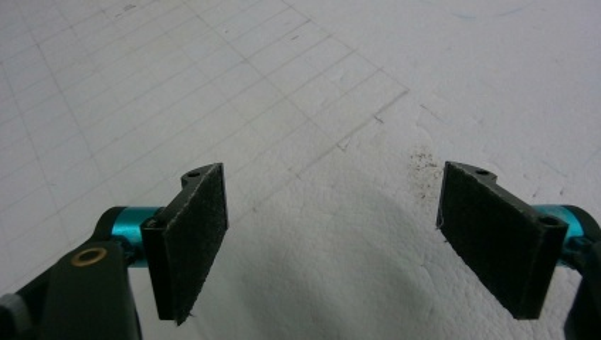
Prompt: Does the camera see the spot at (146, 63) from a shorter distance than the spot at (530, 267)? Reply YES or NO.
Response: NO

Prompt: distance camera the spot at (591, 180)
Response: From the lens, the spot at (591, 180) is about 0.122m away.

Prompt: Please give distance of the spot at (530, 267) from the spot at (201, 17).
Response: Taking depth into account, the spot at (530, 267) and the spot at (201, 17) are 0.214m apart.

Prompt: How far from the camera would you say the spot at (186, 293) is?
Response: Looking through the camera, the spot at (186, 293) is about 0.070m away.

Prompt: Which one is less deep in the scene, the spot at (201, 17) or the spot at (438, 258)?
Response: Between the spot at (201, 17) and the spot at (438, 258), the lens is nearest to the spot at (438, 258).

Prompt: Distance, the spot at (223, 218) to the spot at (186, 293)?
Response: The direct distance between the spot at (223, 218) and the spot at (186, 293) works out to 0.029m.

